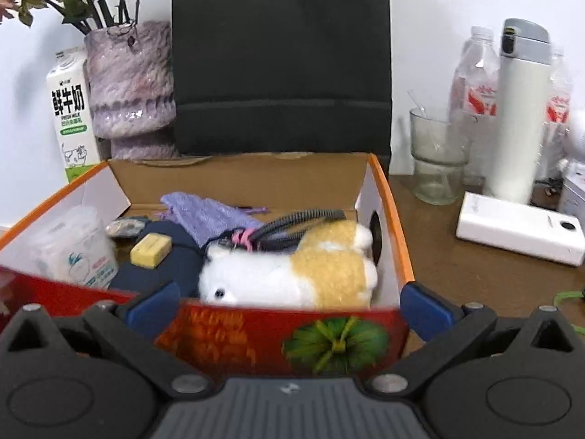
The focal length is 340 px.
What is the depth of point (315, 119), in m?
0.378
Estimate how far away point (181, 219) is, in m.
0.312
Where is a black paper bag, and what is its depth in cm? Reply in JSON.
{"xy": [281, 34], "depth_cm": 34.6}
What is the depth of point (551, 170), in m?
0.432
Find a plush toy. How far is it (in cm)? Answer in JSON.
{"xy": [330, 272], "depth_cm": 20.6}
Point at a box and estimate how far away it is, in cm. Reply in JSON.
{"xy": [222, 340], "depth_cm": 18.1}
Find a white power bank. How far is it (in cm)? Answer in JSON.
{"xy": [495, 222], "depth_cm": 30.3}
